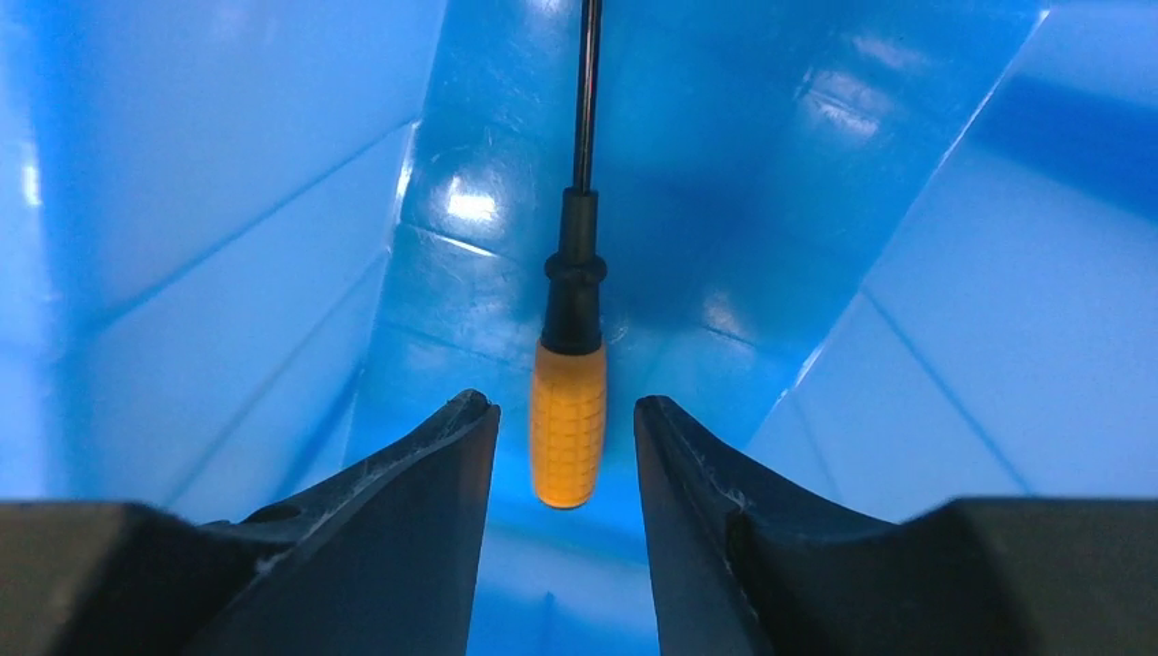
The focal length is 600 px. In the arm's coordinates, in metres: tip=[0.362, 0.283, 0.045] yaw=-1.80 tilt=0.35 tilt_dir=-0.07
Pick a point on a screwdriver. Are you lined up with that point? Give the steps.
Screwdriver: pixel (568, 435)
Spot straight below the gripper: (564, 380)
Error right in the picture ~ 0.001 m
Error up in the picture ~ -0.017 m
Picture right, in the arm's axes = (cos(yaw), sin(yaw)) = (cos(-1.80), sin(-1.80)) = (-0.227, -0.974)
Picture up, in the arm's axes = (-sin(yaw), cos(yaw)) = (0.974, -0.227)
Move = error right * picture right + error up * picture up = 0.001 * (-0.227, -0.974) + (-0.017) * (0.974, -0.227) = (-0.017, 0.003) m
Goal = tip + move = (0.362, 0.283) + (-0.017, 0.003) = (0.345, 0.286) m
Length of the move = sqrt((-0.017)**2 + 0.003**2) = 0.017 m
Lined up (within 0.02 m)? 0.017 < 0.02, so yes
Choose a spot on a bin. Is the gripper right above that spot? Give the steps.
Bin: pixel (205, 233)
Spot straight below the gripper: (564, 380)
Error right in the picture ~ -0.040 m
Error up in the picture ~ 0.065 m
Picture right, in the arm's axes = (cos(yaw), sin(yaw)) = (cos(-1.80), sin(-1.80)) = (-0.227, -0.974)
Picture up, in the arm's axes = (-sin(yaw), cos(yaw)) = (0.974, -0.227)
Move = error right * picture right + error up * picture up = -0.040 * (-0.227, -0.974) + 0.065 * (0.974, -0.227) = (0.072, 0.024) m
Goal = tip + move = (0.362, 0.283) + (0.072, 0.024) = (0.434, 0.307) m
Length of the move = sqrt(0.072**2 + 0.024**2) = 0.076 m
Lined up (within 0.02 m)? 0.076 >= 0.02, so no
